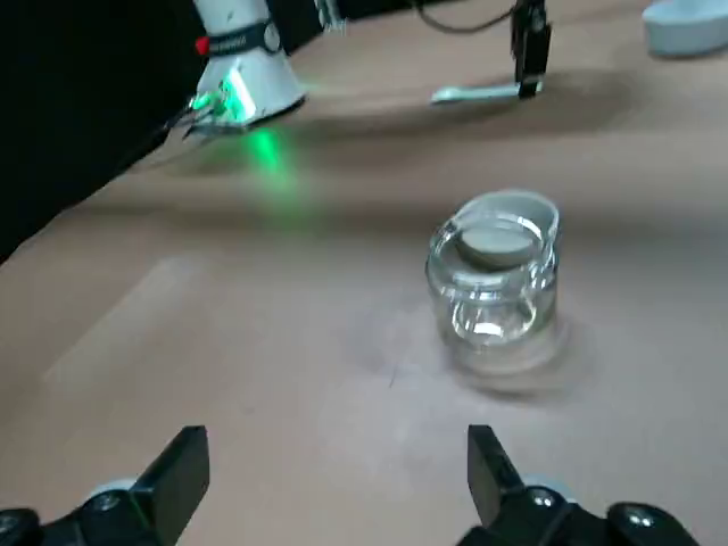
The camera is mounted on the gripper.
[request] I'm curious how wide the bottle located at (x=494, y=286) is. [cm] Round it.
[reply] I'd put it at 9 cm.
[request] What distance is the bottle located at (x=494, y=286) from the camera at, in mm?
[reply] It's about 283 mm away.
